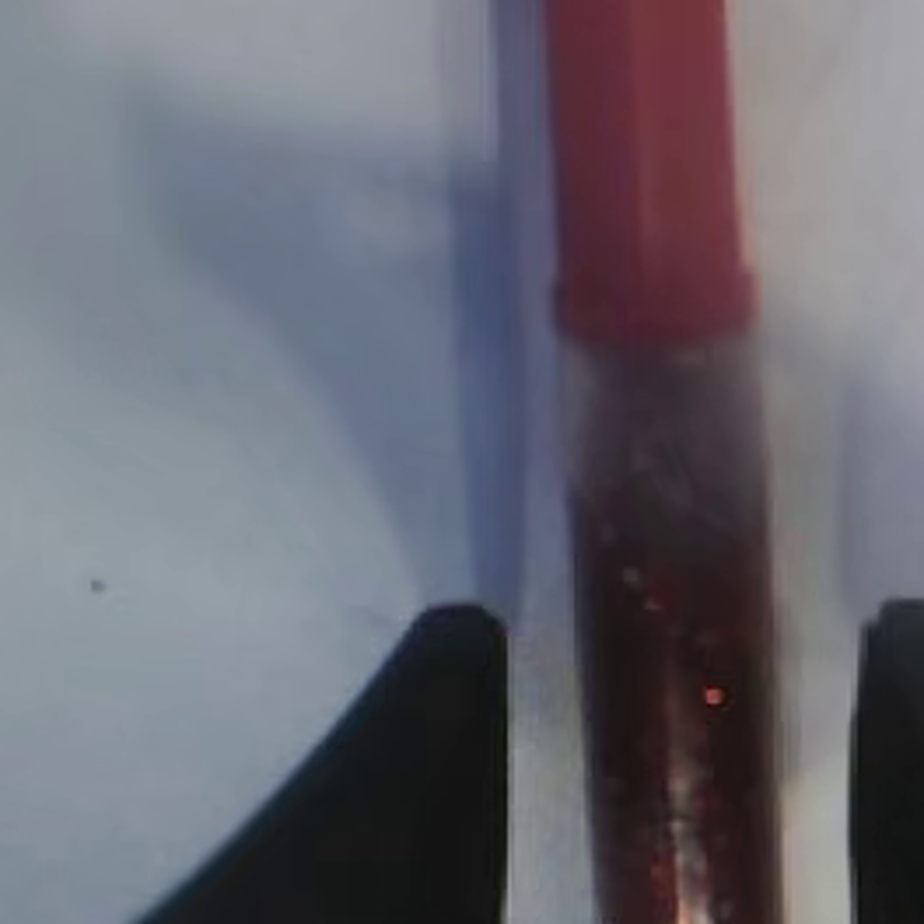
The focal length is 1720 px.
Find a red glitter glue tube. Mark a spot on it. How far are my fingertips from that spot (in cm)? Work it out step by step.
Where the fingertips would meet: at (684, 724), depth: about 12.0 cm
Red glitter glue tube: at (656, 285), depth: about 11.1 cm
Forward = object depth - fingertip depth = 11.1 - 12.0 = -0.9 cm
Right of the fingertips: about -0.2 cm
Down from the fingertips: about -3.1 cm
Distance = sqrt(forward^2 + right^2 + down^2) = sqrt((-0.9)^2 + (-0.2)^2 + (-3.1)^2) = 3.2 cm
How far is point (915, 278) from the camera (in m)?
0.123
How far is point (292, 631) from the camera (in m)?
0.129
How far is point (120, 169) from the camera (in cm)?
11.9
